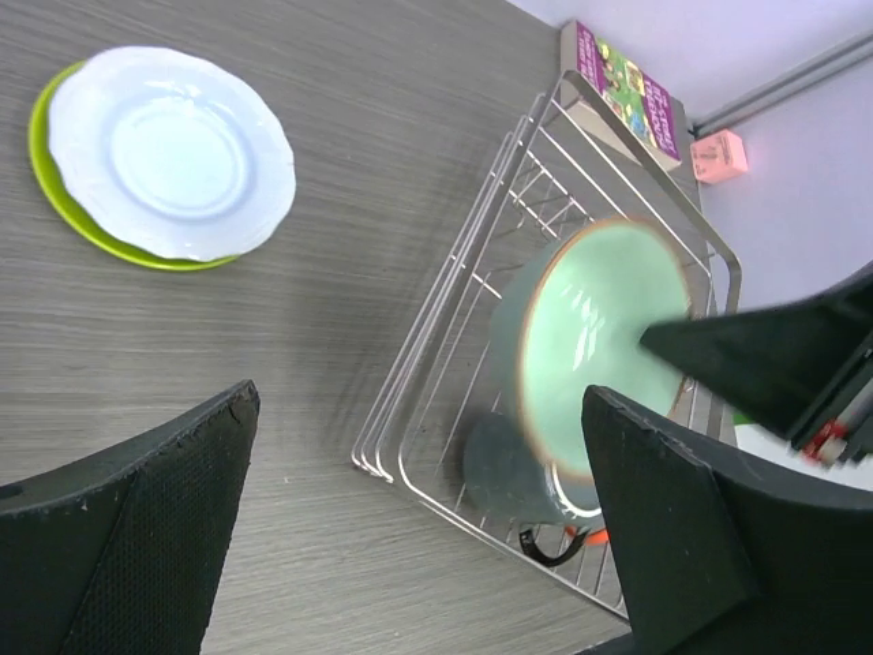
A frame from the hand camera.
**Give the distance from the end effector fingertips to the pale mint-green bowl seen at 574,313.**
5.5 inches

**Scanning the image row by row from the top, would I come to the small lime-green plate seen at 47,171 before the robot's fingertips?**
yes

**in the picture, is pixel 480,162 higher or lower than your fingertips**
higher

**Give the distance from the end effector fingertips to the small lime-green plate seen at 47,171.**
11.6 inches

